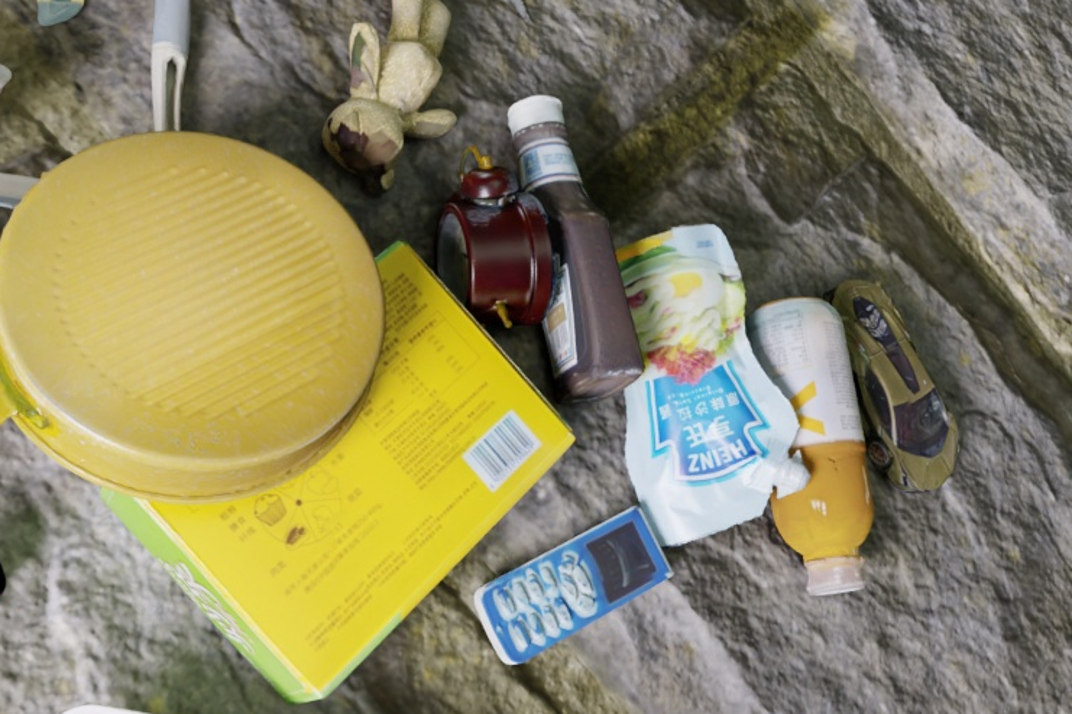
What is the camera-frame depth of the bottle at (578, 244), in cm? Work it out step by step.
Opposite edges: (531, 95), (605, 396)
True size across the line of sight ~ 19.6 cm
Size in the image = sqrt((605 - 531)**2 + (396 - 95)**2) = 310 px
Focal length ~ 1330 px
Distance = focal length * true size / size in the image = 1330 * 19.6 / 310 = 84.1 cm
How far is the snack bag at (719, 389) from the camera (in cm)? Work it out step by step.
Opposite edges: (633, 242), (744, 522)
True size across the line of sight ~ 19.2 cm
Size in the image = sqrt((744 - 633)**2 + (522 - 242)**2) = 301 px
Distance = focal length * true size / size in the image = 1330 * 19.2 / 301 = 84.8 cm
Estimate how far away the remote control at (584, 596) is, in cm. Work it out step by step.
Opposite edges: (486, 632), (657, 542)
True size across the line of sight ~ 11.5 cm
Size in the image = sqrt((657 - 486)**2 + (632 - 542)**2) = 193 px
Distance = focal length * true size / size in the image = 1330 * 11.5 / 193 = 79.2 cm
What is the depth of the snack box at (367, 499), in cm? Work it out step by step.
Opposite edges: (199, 610), (498, 346)
True size across the line of sight ~ 22.0 cm
Size in the image = sqrt((498 - 199)**2 + (610 - 346)**2) = 399 px
Distance = focal length * true size / size in the image = 1330 * 22.0 / 399 = 73.3 cm
